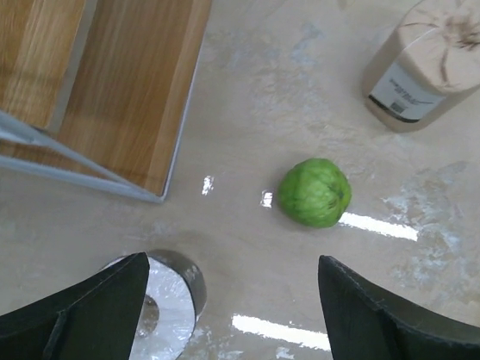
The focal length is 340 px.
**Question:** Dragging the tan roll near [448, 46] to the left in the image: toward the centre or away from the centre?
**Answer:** toward the centre

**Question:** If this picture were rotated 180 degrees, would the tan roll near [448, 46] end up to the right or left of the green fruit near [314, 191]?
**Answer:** left

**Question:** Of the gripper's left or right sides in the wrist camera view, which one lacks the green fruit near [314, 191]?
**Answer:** left

